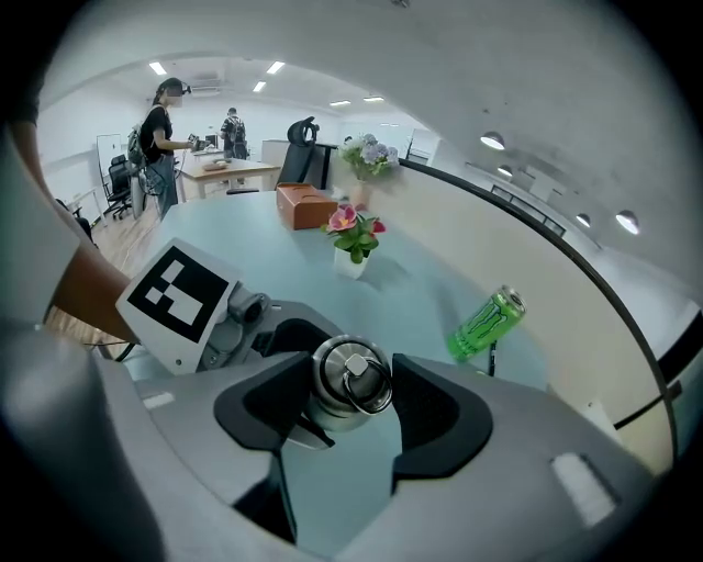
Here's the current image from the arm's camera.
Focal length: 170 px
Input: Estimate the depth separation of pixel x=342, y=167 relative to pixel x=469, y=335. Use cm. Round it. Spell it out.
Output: Fifty-six centimetres.
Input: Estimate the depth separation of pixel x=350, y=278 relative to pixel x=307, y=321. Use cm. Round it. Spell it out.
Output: Twenty centimetres.
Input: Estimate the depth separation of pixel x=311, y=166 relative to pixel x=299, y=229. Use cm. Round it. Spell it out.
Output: Forty-six centimetres.
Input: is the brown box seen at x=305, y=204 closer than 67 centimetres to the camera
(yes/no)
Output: Yes.
